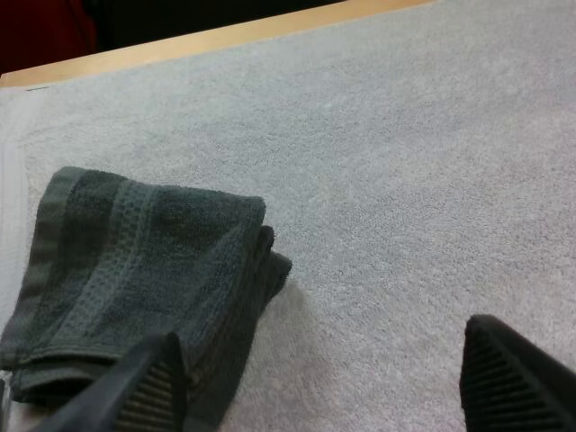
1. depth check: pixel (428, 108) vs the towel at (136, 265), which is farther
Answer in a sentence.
Of the pair pixel (428, 108) and the towel at (136, 265), the one farther out is pixel (428, 108).
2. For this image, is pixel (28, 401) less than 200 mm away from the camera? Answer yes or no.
No
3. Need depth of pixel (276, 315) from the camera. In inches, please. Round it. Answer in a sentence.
In camera coordinates, pixel (276, 315) has a depth of 15 in.
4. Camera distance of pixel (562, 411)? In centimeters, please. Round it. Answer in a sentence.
Along the camera's viewing axis, pixel (562, 411) is 8 cm out.
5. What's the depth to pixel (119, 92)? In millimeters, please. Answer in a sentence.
The distance from the camera to pixel (119, 92) is 609 mm.
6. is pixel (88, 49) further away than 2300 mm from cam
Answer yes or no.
No
